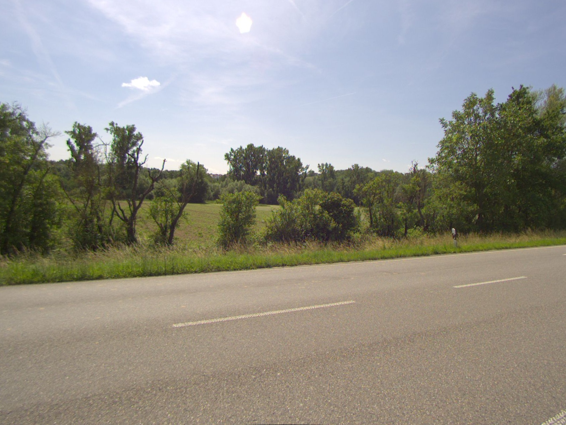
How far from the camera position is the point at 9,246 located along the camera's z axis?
1320cm

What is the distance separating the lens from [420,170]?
2865 cm

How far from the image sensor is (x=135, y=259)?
902 centimetres

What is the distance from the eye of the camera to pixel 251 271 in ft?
29.6

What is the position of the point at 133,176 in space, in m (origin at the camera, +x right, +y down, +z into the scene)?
(-6.94, -1.60, 16.24)

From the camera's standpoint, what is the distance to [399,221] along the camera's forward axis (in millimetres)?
24812

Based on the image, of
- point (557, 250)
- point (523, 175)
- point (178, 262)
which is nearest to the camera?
point (178, 262)

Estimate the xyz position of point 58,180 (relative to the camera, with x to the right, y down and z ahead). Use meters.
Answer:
(-9.47, -1.30, 14.83)

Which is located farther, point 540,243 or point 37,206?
point 540,243

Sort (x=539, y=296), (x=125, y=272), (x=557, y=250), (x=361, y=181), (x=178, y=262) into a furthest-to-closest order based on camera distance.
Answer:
(x=361, y=181)
(x=557, y=250)
(x=178, y=262)
(x=125, y=272)
(x=539, y=296)

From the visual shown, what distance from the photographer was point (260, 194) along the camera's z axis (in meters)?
16.1

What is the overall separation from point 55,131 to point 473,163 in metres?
30.2

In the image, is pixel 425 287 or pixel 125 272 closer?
pixel 425 287

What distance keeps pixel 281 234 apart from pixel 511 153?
22.6m

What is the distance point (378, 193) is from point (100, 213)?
18.6m

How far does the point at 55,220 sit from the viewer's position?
51.8 feet

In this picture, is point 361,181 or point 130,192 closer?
point 130,192

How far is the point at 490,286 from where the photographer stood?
7439 mm

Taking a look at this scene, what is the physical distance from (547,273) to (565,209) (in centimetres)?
4649

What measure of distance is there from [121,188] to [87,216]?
176cm

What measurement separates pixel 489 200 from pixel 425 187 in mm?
5512

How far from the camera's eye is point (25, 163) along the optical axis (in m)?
13.5

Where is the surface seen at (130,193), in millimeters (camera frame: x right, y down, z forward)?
(-6942, -829, 15922)
